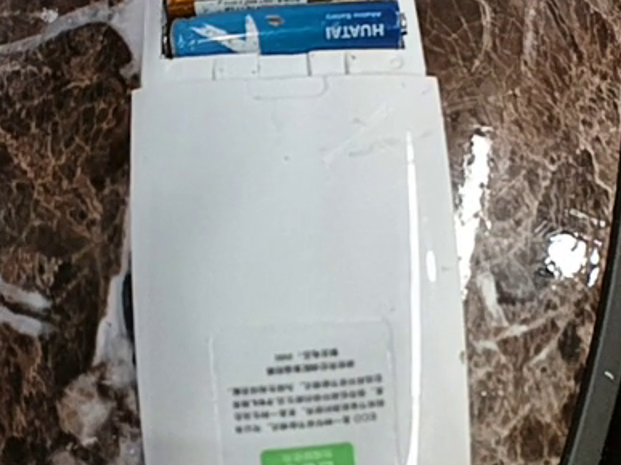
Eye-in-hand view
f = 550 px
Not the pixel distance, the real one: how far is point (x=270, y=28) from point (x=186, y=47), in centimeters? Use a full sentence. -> The distance from point (x=270, y=28) to point (x=186, y=47) is 1.6 centimeters.
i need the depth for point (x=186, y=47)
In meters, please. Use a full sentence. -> The distance from the camera to point (x=186, y=47) is 0.095 meters.
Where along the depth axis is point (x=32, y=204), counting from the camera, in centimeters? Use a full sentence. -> The z-distance from the camera to point (x=32, y=204) is 10.3 centimeters.
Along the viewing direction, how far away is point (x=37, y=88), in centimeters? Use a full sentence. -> The distance from the camera to point (x=37, y=88) is 10.7 centimeters.
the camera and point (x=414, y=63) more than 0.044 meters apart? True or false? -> True.
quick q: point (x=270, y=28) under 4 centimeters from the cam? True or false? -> False.
